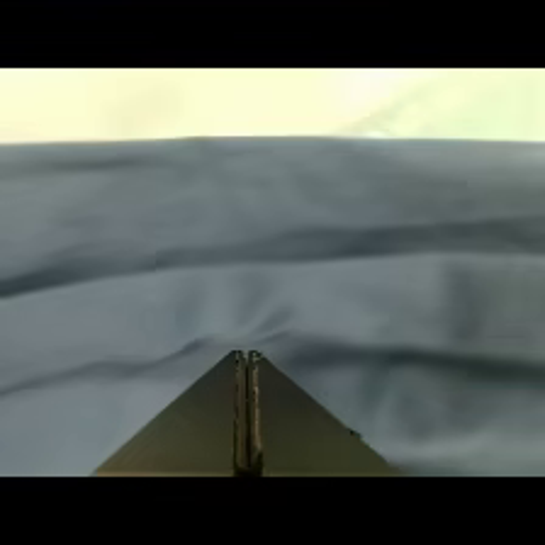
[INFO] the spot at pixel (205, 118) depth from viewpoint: 25.6 cm.
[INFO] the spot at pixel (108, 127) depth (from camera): 23.3 cm.
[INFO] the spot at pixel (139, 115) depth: 24.0 cm.
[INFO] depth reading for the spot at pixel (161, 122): 24.5 cm.
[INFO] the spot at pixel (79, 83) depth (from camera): 22.5 cm.
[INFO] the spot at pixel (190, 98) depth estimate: 25.2 cm.
